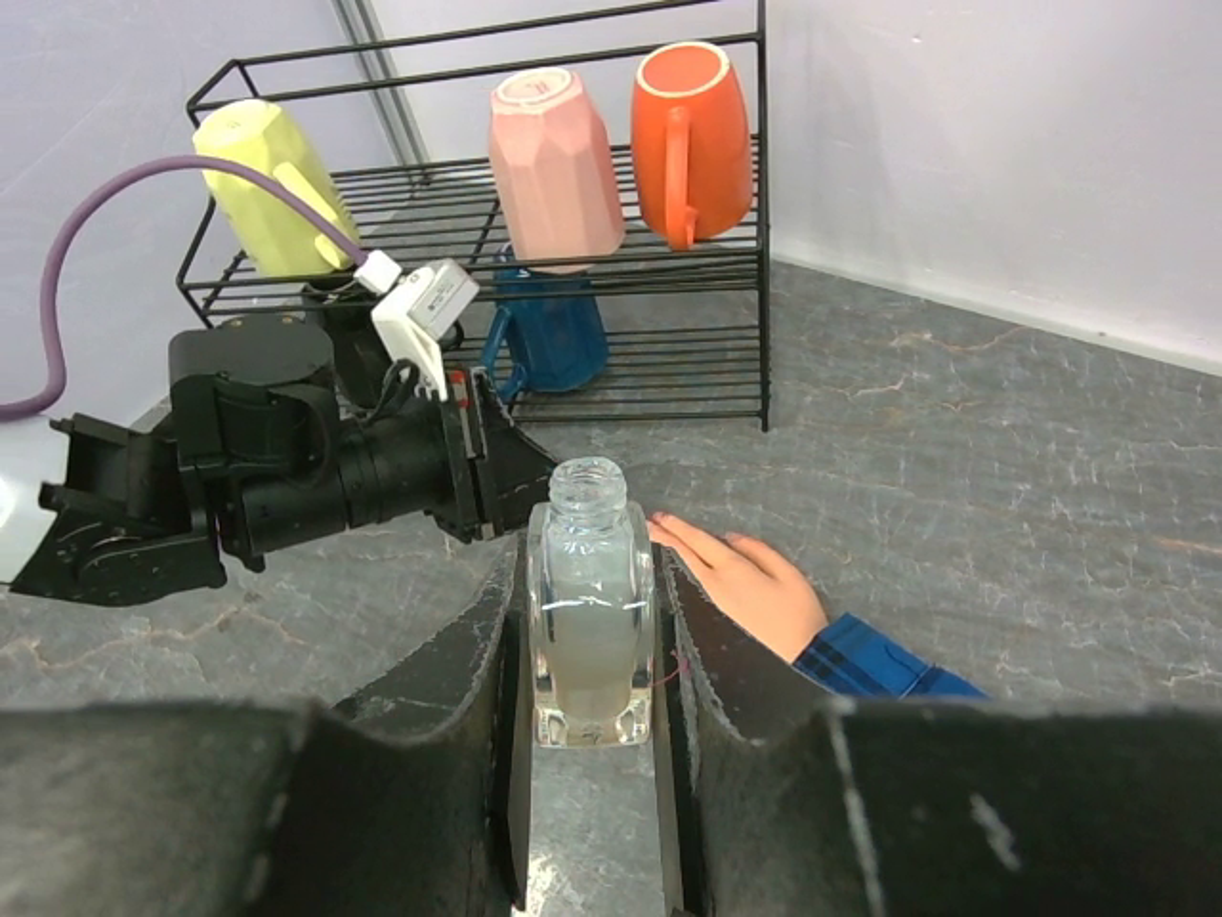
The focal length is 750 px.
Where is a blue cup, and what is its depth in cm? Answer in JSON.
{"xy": [554, 333], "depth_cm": 59.1}
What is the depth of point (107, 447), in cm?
33.7
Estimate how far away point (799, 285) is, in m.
0.684
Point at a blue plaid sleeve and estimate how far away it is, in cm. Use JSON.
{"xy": [854, 660], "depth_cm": 40.5}
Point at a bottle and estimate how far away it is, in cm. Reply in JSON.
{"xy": [587, 539], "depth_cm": 12.1}
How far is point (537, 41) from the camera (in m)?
0.728
